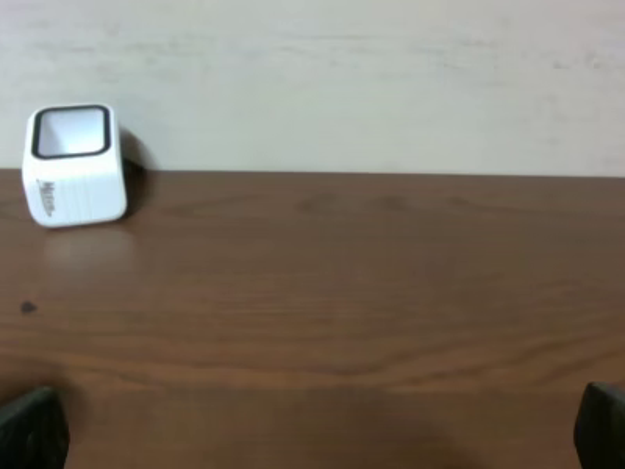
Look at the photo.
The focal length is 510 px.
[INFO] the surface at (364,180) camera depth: 60 cm.
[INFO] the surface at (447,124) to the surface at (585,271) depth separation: 15 cm.
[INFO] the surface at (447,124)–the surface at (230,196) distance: 26 cm.
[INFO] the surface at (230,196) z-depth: 55 cm.
